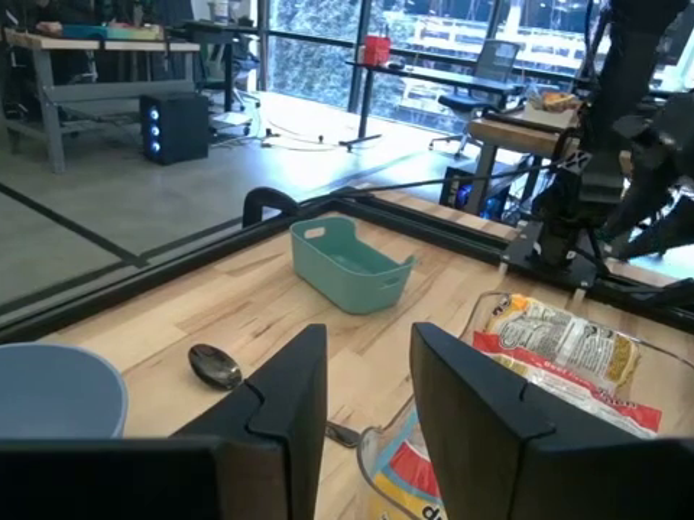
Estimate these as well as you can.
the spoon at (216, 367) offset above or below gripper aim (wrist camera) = down: 7 inches
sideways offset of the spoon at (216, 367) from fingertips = left: 4 inches
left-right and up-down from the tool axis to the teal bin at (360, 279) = right: 1 inch and down: 5 inches
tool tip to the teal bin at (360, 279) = 16 inches
